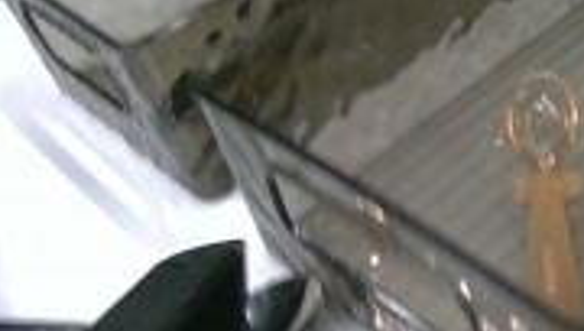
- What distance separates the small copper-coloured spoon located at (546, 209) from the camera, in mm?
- The depth is 248 millimeters.
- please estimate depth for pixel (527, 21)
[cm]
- It's 32.4 centimeters away.
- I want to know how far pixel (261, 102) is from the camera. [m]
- 0.250 meters or so.
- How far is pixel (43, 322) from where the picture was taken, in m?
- About 0.279 meters from the camera.
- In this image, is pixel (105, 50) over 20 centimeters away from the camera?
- Yes.
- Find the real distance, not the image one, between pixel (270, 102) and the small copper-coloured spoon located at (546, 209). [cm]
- Somewhere around 10.6 centimeters.
